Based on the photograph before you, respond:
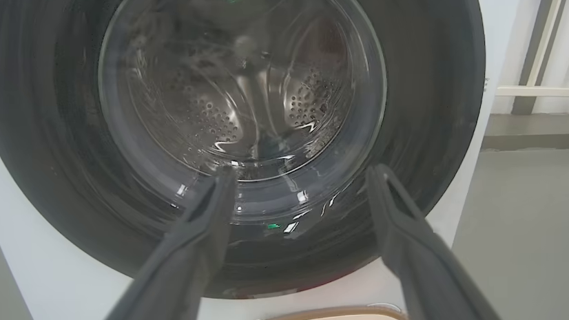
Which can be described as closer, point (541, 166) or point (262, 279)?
point (262, 279)

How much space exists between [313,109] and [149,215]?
227mm

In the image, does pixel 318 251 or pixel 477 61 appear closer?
pixel 477 61

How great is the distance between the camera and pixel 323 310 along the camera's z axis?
0.516m

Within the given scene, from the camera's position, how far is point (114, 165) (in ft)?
1.237

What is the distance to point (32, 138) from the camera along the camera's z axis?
32.4 centimetres

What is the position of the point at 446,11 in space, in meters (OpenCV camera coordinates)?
(0.152, -0.138, 0.289)

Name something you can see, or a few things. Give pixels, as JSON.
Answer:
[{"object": "washing machine door", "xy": [229, 87]}, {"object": "steel drum", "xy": [204, 113]}]

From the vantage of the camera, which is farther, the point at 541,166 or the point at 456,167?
the point at 541,166

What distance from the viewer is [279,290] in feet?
1.451

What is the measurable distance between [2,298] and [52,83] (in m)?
0.631

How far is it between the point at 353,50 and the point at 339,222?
0.206 meters

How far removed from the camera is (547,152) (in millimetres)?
1316

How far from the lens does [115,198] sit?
0.378m

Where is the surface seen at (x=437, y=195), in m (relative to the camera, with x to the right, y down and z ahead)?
(0.177, 0.041, 0.383)

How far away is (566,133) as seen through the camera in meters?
1.341

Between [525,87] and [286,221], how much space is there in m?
1.475

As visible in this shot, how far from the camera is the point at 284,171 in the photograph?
44.8cm
